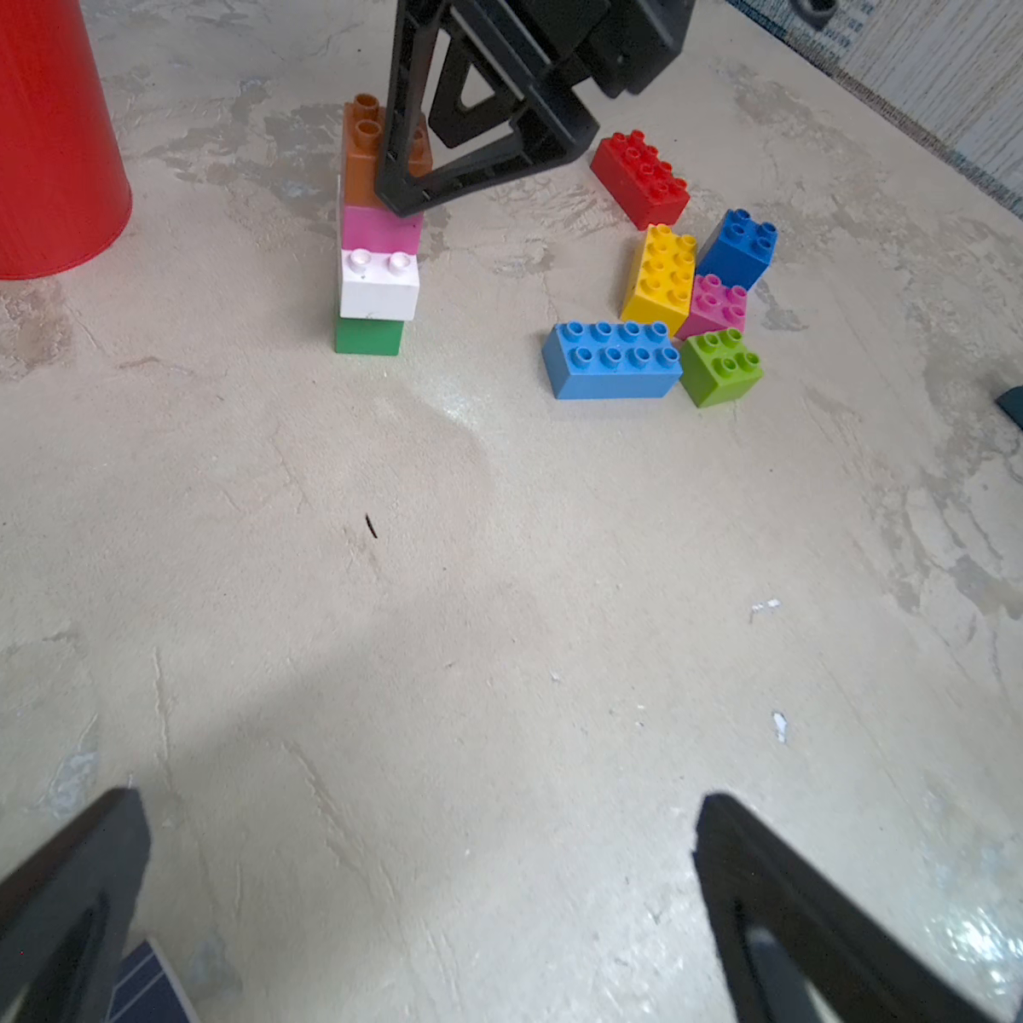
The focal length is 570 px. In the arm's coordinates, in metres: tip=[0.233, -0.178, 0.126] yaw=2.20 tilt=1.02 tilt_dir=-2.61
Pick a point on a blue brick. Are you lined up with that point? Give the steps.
Blue brick: pixel (603, 360)
Going straight down, the gripper lands at: (377, 845)
Offset right in the image ≈ 0.102 m
Offset up in the image ≈ 0.198 m
Image right, in the arm's axes = (cos(yaw), sin(yaw)) = (cos(2.20), sin(2.20)) = (-0.589, 0.808)
Image up, in the arm's axes = (-sin(yaw), cos(yaw)) = (-0.808, -0.589)
Move = offset right * image right + offset up * image up = 0.102 * (-0.589, 0.808) + 0.198 * (-0.808, -0.589) = (-0.220, -0.034) m
Target = tip + move = (0.233, -0.178) + (-0.220, -0.034) = (0.013, -0.212) m
Length of the move = sqrt((-0.220)^2 + (-0.034)^2) = 0.223 m
Lined up (within 0.02 m)? 0.223 >= 0.02, so no
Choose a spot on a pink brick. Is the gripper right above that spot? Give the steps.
Pink brick: pixel (371, 228)
Going straight down, the gripper lands at: (377, 845)
Offset right in the image ≈ -0.018 m
Offset up in the image ≈ 0.215 m
Image right, in the arm's axes = (cos(yaw), sin(yaw)) = (cos(2.20), sin(2.20)) = (-0.589, 0.808)
Image up, in the arm's axes = (-sin(yaw), cos(yaw)) = (-0.808, -0.589)
Move = offset right * image right + offset up * image up = -0.018 * (-0.589, 0.808) + 0.215 * (-0.808, -0.589) = (-0.163, -0.141) m
Target = tip + move = (0.233, -0.178) + (-0.163, -0.141) = (0.070, -0.319) m
Length of the move = sqrt((-0.163)^2 + (-0.141)^2) = 0.216 m
Lined up (within 0.02 m)? 0.216 >= 0.02, so no
